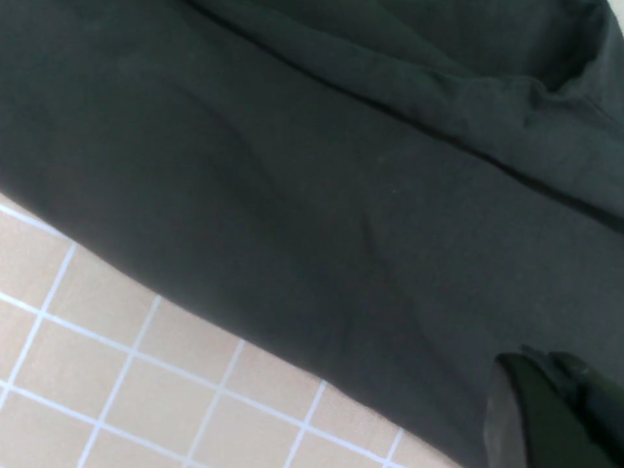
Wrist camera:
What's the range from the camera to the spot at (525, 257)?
about 30.6 centimetres
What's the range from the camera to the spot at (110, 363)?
about 29.6 centimetres
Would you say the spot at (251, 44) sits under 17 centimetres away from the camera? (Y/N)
N
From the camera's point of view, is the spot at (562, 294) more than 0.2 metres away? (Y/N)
Y
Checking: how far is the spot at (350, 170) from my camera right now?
about 29.9 centimetres
